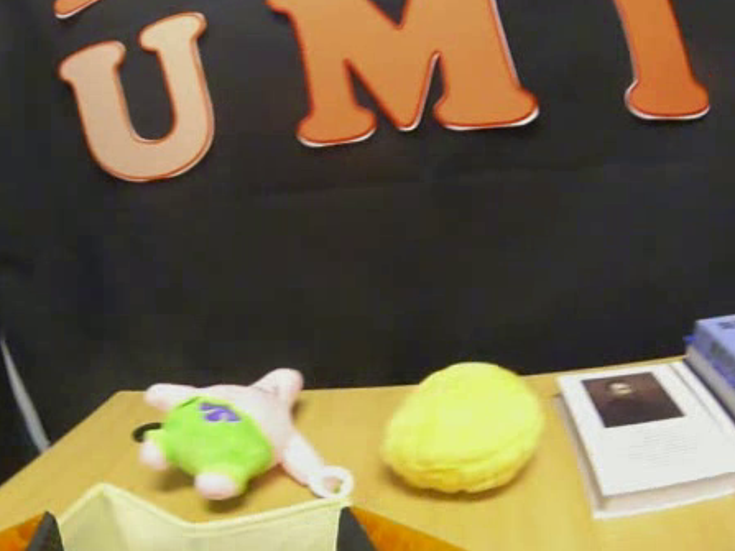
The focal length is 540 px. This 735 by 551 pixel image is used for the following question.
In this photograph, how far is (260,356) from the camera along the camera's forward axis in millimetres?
882

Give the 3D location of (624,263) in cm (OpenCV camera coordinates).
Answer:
(40.5, -2.4, 77.2)

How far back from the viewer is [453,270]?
808mm

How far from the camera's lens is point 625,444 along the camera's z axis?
477 millimetres

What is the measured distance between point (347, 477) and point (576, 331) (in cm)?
46.3

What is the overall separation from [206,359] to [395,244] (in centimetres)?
39.8

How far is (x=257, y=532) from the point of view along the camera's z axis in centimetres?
27.2

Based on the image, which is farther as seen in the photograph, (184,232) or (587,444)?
(184,232)

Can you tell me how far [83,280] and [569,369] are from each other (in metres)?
0.87

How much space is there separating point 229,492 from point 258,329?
422mm

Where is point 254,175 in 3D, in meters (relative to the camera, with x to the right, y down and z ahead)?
(-0.168, -0.178, 0.804)

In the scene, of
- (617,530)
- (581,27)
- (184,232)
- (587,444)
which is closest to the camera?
(617,530)

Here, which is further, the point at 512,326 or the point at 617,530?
the point at 512,326

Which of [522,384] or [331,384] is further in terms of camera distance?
[331,384]

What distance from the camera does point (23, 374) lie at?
0.93 meters

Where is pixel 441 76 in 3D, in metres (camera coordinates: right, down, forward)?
(0.125, -0.325, 0.736)

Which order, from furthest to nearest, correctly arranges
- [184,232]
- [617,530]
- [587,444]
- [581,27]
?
[184,232]
[581,27]
[587,444]
[617,530]

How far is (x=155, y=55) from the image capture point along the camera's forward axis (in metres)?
0.77

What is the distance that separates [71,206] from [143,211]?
0.16 meters

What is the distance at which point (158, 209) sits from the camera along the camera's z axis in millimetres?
838

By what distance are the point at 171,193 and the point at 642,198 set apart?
74.9 cm

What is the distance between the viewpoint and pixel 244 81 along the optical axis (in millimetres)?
766

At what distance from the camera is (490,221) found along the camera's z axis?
0.78 m
